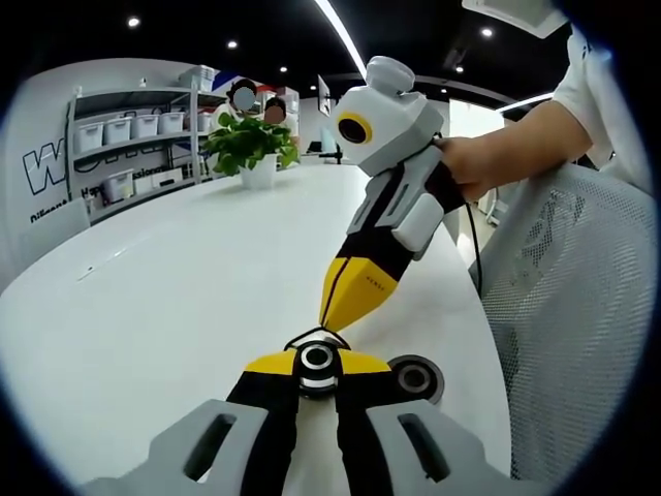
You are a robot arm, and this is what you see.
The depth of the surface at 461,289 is 0.21 metres.
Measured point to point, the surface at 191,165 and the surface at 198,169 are 0.37 metres apart.
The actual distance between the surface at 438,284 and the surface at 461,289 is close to 0.03 metres.
